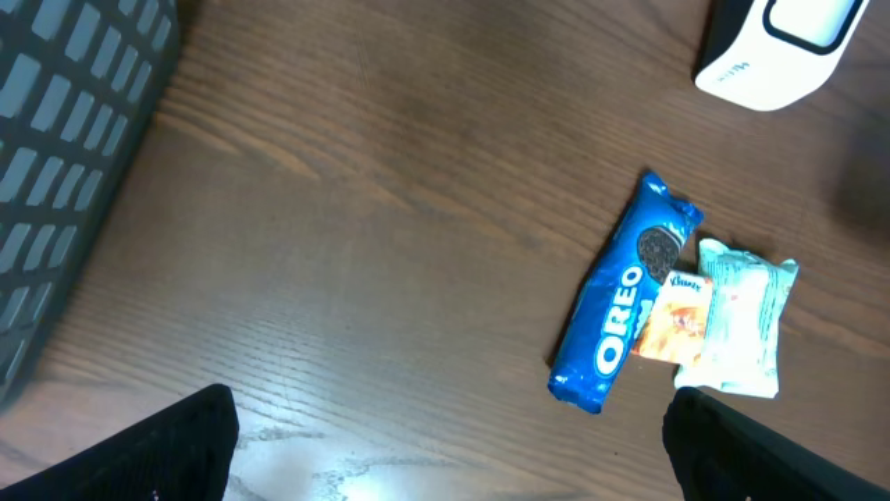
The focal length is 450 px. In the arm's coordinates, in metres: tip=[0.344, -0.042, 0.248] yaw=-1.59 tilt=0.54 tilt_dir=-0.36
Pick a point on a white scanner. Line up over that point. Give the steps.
White scanner: at (776, 42)
Going straight down, the gripper lands at: (380, 310)
Error right in the image ≈ 0.289 m
Error up in the image ≈ 0.209 m
Image right, in the arm's axes = (cos(yaw), sin(yaw)) = (cos(-1.59), sin(-1.59)) = (-0.019, -1.000)
Image up, in the arm's axes = (-sin(yaw), cos(yaw)) = (1.000, -0.019)
Move = error right × image right + error up × image up = 0.289 × (-0.019, -1.000) + 0.209 × (1.000, -0.019) = (0.204, -0.293) m
Target = tip + move = (0.344, -0.042) + (0.204, -0.293) = (0.548, -0.335) m
Distance to move = √(0.204² + (-0.293)²) = 0.357 m
Already lined up (within 0.02 m)? 0.357 ≥ 0.02, so no
